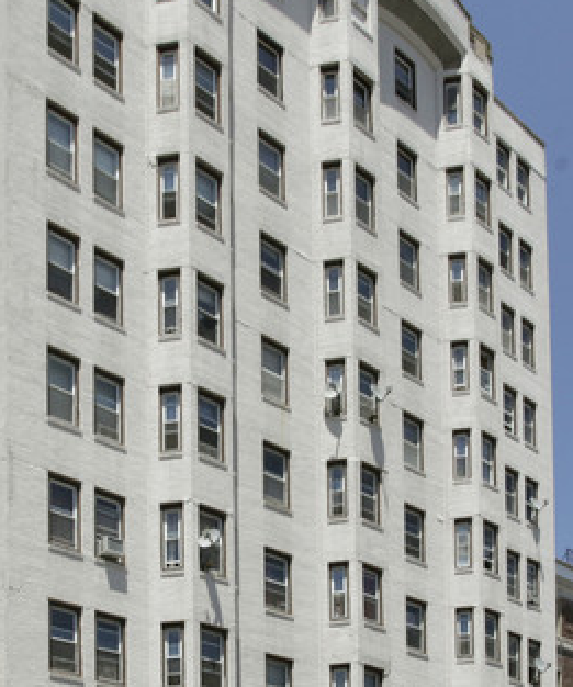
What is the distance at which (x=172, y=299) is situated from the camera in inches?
1856

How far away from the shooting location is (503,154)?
68.0 meters

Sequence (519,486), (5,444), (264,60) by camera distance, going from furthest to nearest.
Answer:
(519,486)
(264,60)
(5,444)

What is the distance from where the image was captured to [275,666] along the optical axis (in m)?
48.8

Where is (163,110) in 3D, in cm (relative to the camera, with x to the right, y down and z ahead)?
(-350, -663, 4829)

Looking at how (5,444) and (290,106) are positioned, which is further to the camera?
(290,106)

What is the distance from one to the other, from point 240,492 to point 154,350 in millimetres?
4874

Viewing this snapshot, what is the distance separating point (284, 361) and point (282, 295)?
2062 mm

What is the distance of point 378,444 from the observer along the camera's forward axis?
54375mm

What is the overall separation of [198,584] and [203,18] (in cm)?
1646

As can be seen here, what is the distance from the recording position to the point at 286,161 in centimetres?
5344

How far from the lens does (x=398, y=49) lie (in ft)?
201

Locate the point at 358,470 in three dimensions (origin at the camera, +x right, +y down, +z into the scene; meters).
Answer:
(2.21, 3.89, 52.46)

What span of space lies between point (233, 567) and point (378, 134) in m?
17.6

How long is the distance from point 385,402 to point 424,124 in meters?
12.0

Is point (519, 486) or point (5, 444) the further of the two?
point (519, 486)

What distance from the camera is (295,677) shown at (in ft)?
162

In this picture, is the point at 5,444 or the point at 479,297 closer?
the point at 5,444

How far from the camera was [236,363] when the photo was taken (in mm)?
49238

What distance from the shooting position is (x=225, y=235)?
49197mm

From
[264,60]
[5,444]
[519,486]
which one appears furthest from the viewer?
[519,486]

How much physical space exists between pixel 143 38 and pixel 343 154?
8778 mm

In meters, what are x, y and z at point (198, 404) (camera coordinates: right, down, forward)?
(-2.40, 1.68, 46.56)
